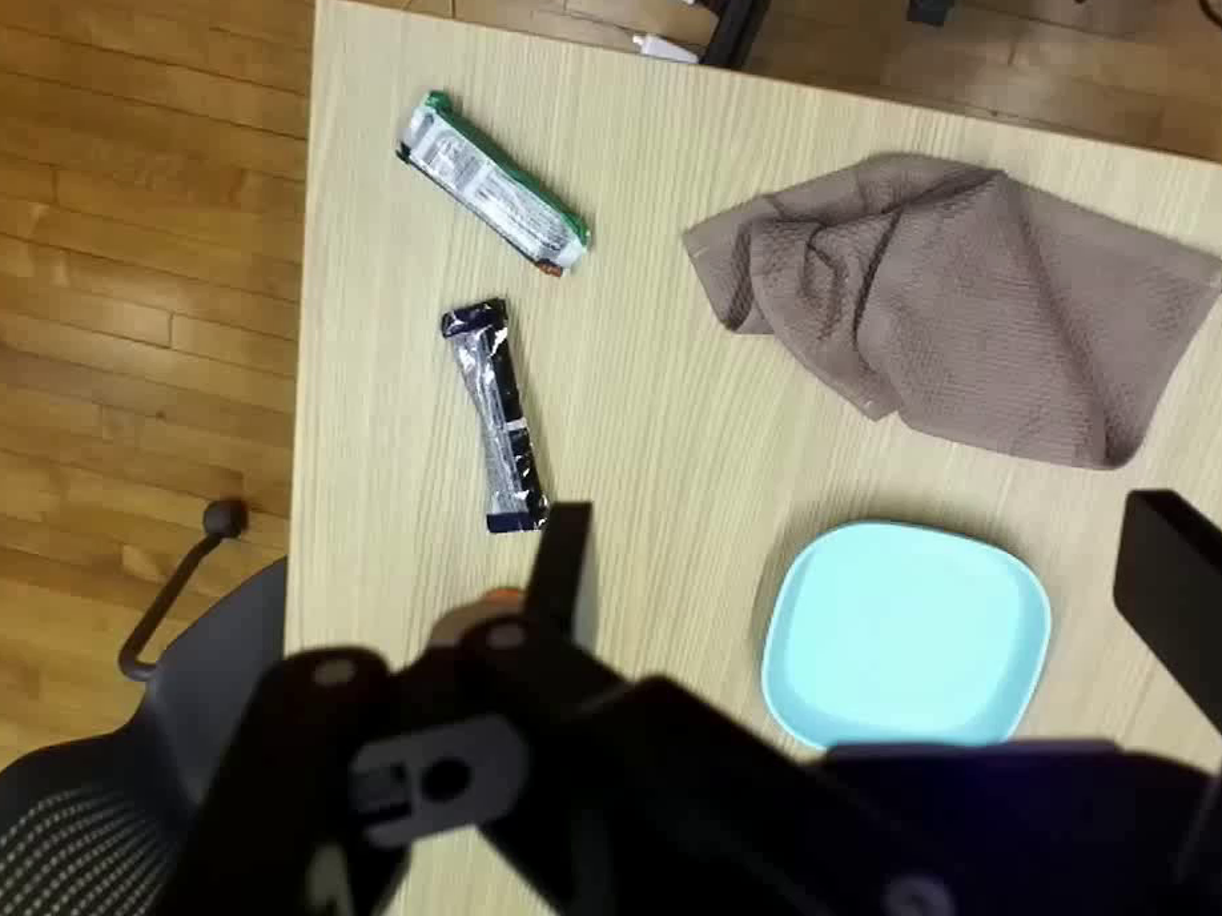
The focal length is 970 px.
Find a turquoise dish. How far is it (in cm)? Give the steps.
Position in the image: (912, 611)
Edge pixels: (768, 635), (1048, 635)
Apparent size = 1048 - 768 = 280 px
Physical size ≈ 19.1 cm
Distance = focal length · physical size / apparent size = 970 · 19.1 / 280 = 66.2 cm
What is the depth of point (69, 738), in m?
1.74
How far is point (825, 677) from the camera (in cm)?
71.7
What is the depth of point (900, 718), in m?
0.72
